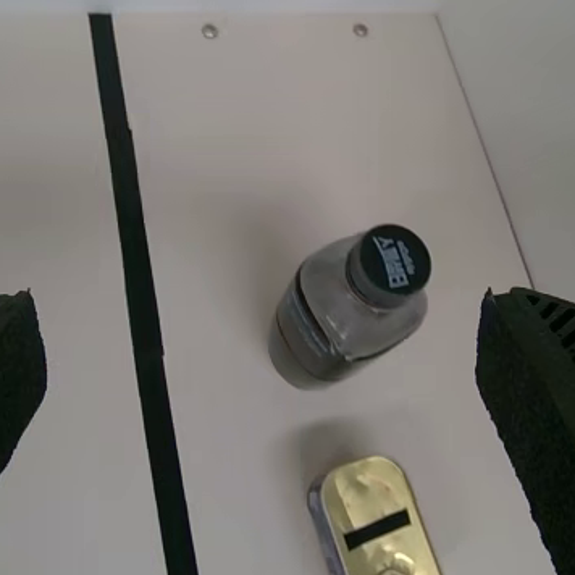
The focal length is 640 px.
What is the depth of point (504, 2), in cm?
52.0
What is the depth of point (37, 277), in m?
0.427
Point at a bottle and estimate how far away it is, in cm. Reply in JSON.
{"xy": [348, 310], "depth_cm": 32.6}
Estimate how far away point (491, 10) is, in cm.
53.6
